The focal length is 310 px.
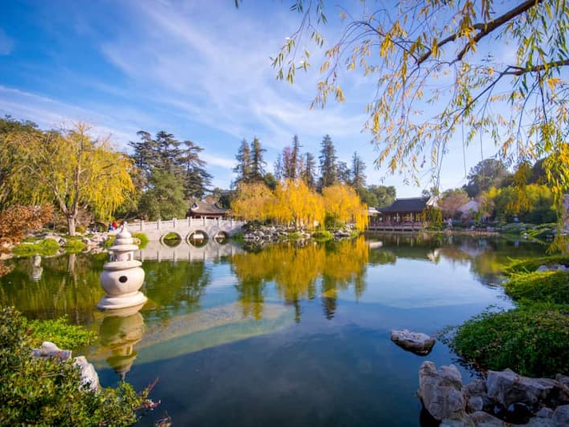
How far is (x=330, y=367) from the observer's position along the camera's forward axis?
4.18m

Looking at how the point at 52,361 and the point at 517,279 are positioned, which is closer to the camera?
the point at 52,361

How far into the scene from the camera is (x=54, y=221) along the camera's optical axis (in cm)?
1880

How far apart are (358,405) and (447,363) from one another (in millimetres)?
1648

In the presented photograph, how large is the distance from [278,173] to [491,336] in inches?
1574

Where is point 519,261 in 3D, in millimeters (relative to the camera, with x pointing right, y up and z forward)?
(7990, -1615, 10069)

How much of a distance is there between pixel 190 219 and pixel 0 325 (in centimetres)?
2274

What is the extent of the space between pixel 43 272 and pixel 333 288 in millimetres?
9843

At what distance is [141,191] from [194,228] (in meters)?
5.39

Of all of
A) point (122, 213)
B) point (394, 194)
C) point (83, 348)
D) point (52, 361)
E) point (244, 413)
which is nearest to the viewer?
point (52, 361)

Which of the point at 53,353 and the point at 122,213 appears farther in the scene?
the point at 122,213

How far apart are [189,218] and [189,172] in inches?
571

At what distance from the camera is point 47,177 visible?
17241mm

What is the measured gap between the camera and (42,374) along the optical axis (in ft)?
6.91

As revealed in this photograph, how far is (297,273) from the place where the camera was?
1081 cm

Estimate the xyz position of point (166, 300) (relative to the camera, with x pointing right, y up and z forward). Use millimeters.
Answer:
(-2826, -2091, 7480)

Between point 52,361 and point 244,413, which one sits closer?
point 52,361

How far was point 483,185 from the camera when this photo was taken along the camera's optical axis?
4739 centimetres

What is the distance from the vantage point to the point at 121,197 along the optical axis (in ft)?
64.7

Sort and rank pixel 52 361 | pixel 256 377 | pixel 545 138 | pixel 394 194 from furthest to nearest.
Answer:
pixel 394 194 → pixel 256 377 → pixel 545 138 → pixel 52 361

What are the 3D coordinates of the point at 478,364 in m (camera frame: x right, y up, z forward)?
(2.65, -2.05, 4.07)

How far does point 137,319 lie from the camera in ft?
19.8

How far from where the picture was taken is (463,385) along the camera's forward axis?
3342 millimetres
